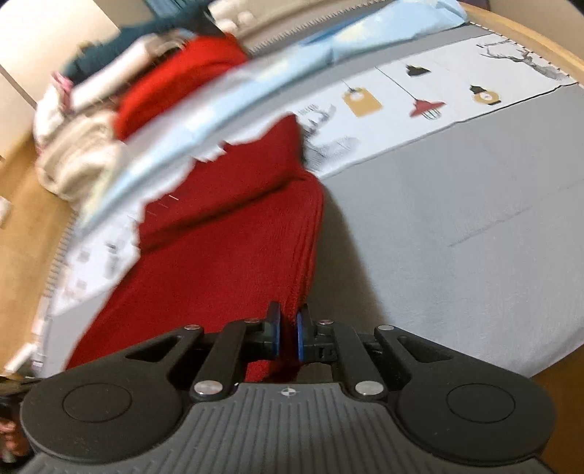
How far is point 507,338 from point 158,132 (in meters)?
1.151

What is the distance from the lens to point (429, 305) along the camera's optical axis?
0.274 m

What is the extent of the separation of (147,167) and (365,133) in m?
0.796

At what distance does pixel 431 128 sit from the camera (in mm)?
400

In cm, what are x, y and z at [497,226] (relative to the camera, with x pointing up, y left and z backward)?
(2.3, -25.8, -27.2)

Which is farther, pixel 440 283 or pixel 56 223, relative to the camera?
pixel 56 223

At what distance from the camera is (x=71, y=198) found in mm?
1096

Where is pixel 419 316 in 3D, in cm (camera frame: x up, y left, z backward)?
(-8.0, -14.2, -27.4)

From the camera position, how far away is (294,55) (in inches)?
30.77

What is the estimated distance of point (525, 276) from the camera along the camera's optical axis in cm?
22.4

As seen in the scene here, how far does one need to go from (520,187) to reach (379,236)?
22.5cm

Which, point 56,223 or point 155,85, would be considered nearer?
point 155,85

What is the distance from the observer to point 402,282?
0.306 m

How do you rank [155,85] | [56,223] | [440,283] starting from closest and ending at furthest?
[440,283]
[155,85]
[56,223]

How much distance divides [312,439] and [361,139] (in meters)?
0.496

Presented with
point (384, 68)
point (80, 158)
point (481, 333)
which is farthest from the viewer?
point (80, 158)

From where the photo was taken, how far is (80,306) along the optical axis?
27.43 inches

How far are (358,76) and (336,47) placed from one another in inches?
7.11

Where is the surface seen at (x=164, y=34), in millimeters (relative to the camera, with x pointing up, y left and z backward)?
(878, 531, -791)

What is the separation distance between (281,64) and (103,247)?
883 millimetres

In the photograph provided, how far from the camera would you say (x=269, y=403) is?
53mm

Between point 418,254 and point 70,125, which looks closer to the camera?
point 418,254

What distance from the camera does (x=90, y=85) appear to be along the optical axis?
0.813m
